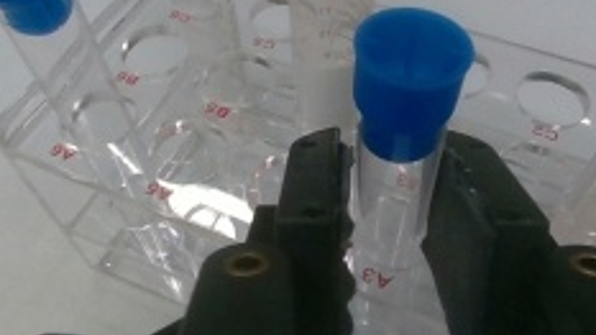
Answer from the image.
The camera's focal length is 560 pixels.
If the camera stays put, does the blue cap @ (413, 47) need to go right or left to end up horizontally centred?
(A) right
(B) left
B

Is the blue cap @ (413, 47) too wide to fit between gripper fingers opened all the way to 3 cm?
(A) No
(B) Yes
A

